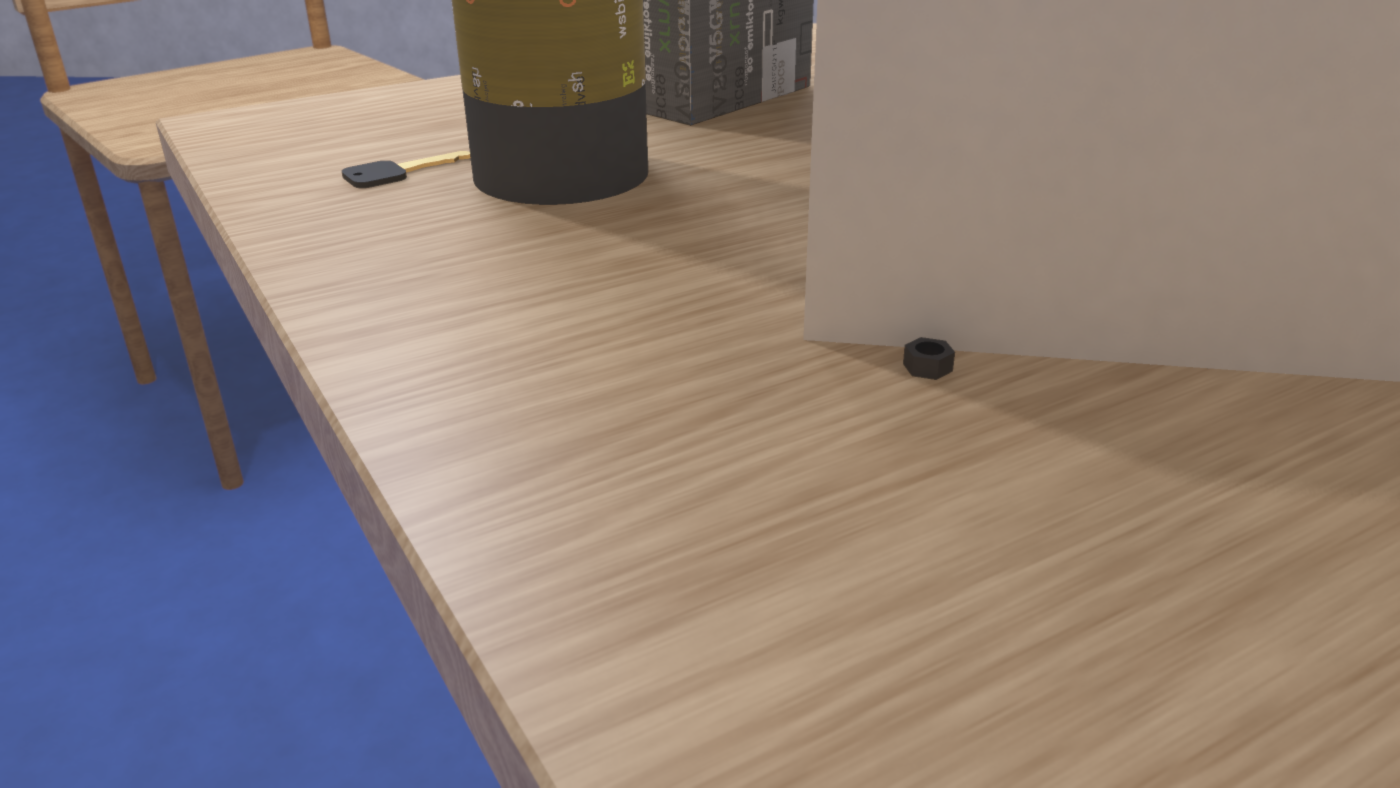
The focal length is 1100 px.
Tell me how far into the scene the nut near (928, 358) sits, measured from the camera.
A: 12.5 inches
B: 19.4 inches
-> A
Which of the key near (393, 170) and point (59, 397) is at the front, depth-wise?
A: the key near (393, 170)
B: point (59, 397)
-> A
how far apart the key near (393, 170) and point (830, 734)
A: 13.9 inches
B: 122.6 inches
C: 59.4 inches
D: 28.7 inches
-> A
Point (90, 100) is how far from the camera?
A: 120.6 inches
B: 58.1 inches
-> B
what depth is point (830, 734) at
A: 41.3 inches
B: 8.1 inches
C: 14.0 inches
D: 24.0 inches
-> B
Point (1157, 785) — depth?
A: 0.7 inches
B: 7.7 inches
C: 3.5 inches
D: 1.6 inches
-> B
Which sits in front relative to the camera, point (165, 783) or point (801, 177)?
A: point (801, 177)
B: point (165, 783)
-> A
